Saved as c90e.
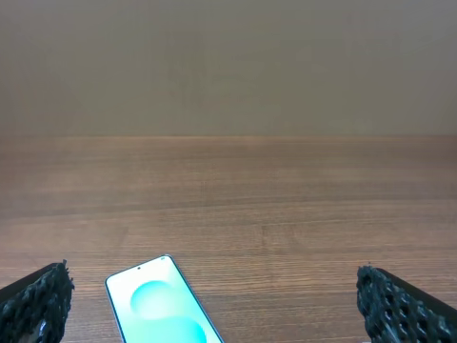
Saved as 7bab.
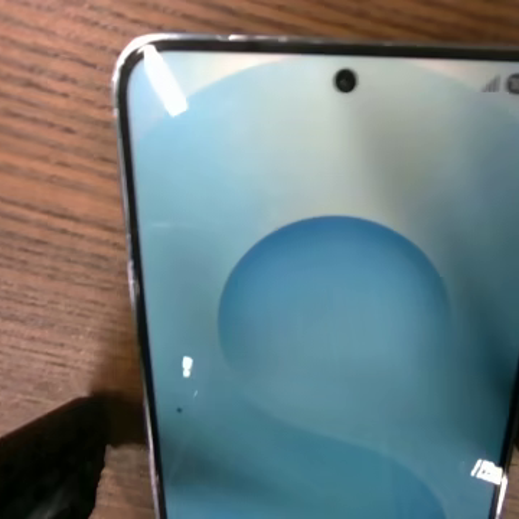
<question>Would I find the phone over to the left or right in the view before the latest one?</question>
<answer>left</answer>
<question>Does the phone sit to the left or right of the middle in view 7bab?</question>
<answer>right</answer>
